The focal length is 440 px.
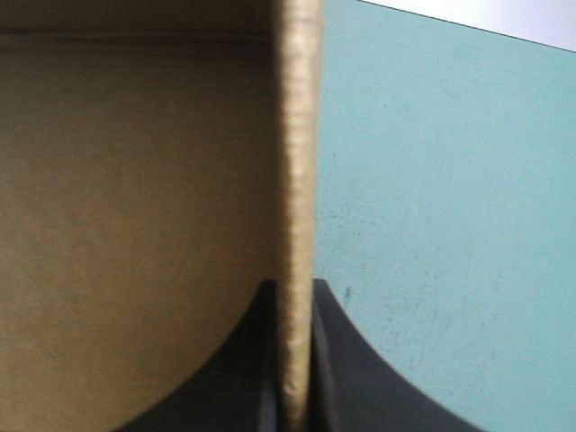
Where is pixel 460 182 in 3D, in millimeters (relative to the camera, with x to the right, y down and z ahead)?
(187, -14, 481)

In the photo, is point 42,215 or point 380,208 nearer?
point 42,215

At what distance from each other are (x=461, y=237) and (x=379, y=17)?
0.919 feet

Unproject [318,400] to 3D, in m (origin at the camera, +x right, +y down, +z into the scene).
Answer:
(0.005, 0.033, 0.073)

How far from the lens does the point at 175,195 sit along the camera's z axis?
176 mm

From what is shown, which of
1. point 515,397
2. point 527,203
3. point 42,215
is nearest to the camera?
point 42,215

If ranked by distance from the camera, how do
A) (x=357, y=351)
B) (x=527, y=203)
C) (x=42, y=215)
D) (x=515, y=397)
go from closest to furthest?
(x=357, y=351) → (x=42, y=215) → (x=515, y=397) → (x=527, y=203)

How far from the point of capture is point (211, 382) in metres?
0.073

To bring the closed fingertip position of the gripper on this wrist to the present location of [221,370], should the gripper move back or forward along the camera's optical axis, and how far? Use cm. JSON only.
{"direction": "back", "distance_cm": 4.5}

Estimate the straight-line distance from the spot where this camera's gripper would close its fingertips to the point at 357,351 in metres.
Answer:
0.040

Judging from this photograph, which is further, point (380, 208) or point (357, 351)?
point (380, 208)

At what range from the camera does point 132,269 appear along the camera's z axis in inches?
7.02

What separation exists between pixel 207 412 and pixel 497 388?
1.420 feet

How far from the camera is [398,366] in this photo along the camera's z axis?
41.2cm

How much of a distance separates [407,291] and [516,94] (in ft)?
0.905

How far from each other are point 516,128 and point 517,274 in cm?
16.8

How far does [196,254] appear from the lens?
0.581 ft

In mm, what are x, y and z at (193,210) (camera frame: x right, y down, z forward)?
(-37, 6, 176)

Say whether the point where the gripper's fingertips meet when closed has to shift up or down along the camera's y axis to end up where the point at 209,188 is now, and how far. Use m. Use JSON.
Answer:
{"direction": "up", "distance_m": 0.035}

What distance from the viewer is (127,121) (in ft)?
0.575

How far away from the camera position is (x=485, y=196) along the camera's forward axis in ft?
1.569

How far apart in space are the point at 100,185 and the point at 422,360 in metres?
0.350

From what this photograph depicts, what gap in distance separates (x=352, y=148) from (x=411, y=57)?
0.469ft

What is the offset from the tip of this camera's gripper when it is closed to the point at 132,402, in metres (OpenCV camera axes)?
(-0.063, 0.051, 0.058)

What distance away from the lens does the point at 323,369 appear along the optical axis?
7.7cm

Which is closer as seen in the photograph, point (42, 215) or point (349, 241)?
point (42, 215)

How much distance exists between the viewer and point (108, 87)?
0.574ft
